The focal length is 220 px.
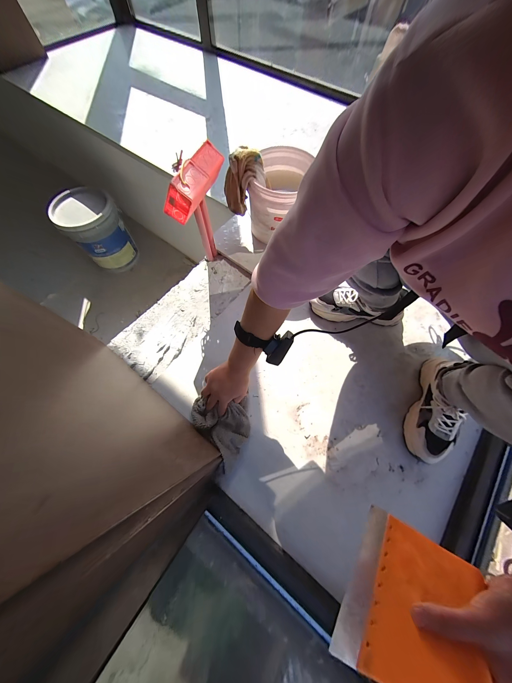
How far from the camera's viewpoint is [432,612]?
0.727 ft

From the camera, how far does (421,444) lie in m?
0.480

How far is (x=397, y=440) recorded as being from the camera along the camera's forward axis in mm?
527

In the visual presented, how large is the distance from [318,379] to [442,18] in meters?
0.540

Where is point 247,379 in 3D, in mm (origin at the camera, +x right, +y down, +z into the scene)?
(-19, 82, 478)

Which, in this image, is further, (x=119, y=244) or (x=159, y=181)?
(x=119, y=244)

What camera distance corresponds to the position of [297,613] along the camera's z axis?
0.388 m

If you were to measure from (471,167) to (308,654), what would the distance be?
769mm

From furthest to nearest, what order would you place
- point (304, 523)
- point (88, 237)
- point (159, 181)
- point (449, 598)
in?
1. point (88, 237)
2. point (159, 181)
3. point (304, 523)
4. point (449, 598)

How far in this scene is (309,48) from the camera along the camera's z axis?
146.4cm

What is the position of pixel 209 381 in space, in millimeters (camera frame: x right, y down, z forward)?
(-105, 89, 495)

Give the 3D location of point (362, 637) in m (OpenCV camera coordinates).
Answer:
(0.110, 0.307, 0.229)

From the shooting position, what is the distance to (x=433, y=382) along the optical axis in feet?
1.665

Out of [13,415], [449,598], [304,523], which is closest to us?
[449,598]

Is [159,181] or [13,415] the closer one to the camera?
[13,415]

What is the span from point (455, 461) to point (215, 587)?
0.582 meters

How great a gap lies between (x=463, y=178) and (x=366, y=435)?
521mm

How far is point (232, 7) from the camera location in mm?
1497

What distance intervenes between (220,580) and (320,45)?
9.124 feet

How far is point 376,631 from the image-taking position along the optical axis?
0.753ft

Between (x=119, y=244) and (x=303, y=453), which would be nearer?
(x=303, y=453)

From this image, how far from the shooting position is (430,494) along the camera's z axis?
0.483 meters

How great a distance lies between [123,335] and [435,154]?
71.3 cm
